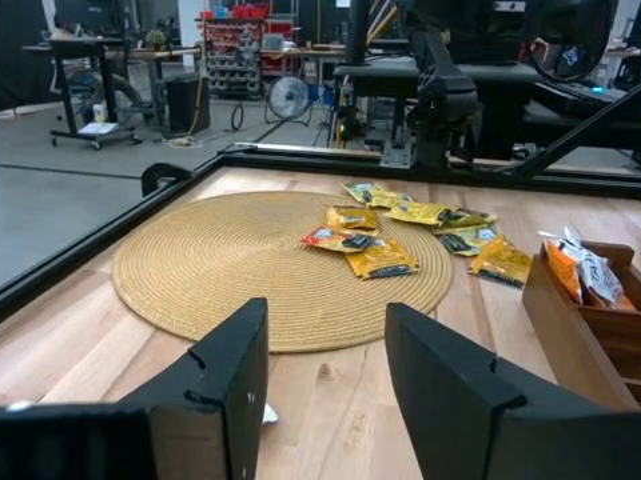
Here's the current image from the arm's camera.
closest between the spot at pixel [552, 359] and the spot at pixel [473, 316] ... spot at pixel [552, 359]
deeper of the spot at pixel [3, 146] and the spot at pixel [23, 355] ... spot at pixel [3, 146]
distance the spot at pixel [108, 166] to the spot at pixel [473, 316] (inches) ... 110
depth reading for the spot at pixel [616, 352] (inches) ... 13
